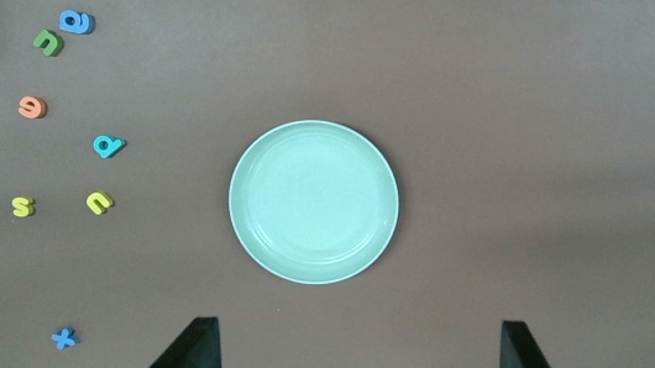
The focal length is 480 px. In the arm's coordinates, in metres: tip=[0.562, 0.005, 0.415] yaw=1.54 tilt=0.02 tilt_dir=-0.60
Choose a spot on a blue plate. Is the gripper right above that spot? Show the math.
Blue plate: pixel (314, 193)
Spot straight below the gripper: (387, 164)
Offset right in the image ≈ -0.089 m
Offset up in the image ≈ -0.037 m
Image right, in the arm's axes = (cos(yaw), sin(yaw)) = (cos(1.54), sin(1.54)) = (0.031, 1.000)
Image up, in the arm's axes = (-sin(yaw), cos(yaw)) = (-1.000, 0.031)
Move = offset right × image right + offset up × image up = -0.089 × (0.031, 1.000) + (-0.037) × (-1.000, 0.031) = (0.034, -0.090) m
New position = tip + move = (0.562, 0.005) + (0.034, -0.090) = (0.596, -0.085) m
Length of the move = √(0.034² + (-0.090)²) = 0.096 m
Lined up (within 0.02 m)? 0.096 ≥ 0.02, so no
